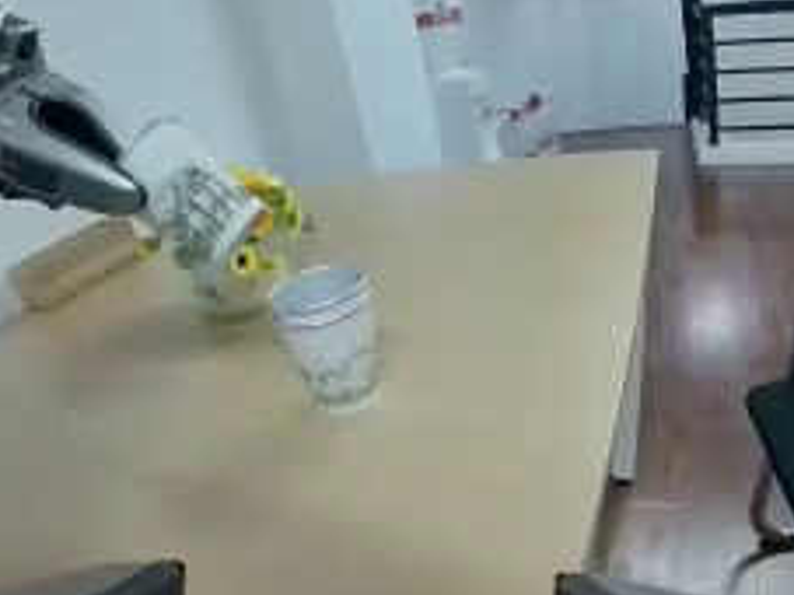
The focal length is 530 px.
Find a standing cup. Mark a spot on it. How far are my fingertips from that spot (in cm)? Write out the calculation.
Where the fingertips would meet: pixel (330, 567), depth ≈ 10.7 cm
Standing cup: pixel (330, 330), depth ≈ 37.0 cm
Forward = object depth - fingertip depth = 37.0 - 10.7 = 26.3 cm
Right of the fingertips ≈ -1.6 cm
Down from the fingertips ≈ -4.5 cm
Distance = sqrt(forward^2 + right^2 + down^2) = sqrt(26.3^2 + (-1.6)^2 + (-4.5)^2) = 26.7 cm
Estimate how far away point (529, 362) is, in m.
0.40
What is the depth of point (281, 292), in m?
0.40
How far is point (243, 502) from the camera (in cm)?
34.4
